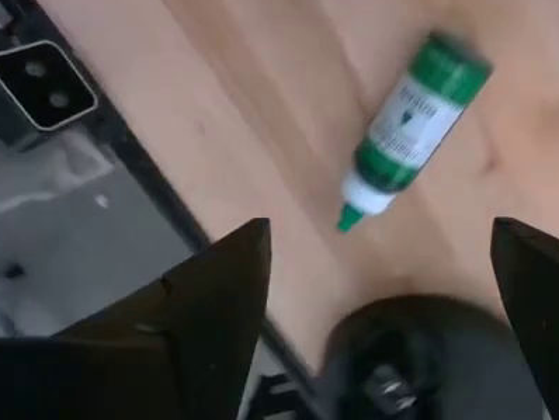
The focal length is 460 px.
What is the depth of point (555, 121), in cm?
23.5
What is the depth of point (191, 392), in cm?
6.2
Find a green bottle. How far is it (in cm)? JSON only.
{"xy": [450, 70], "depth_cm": 19.7}
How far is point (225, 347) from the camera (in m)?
0.074
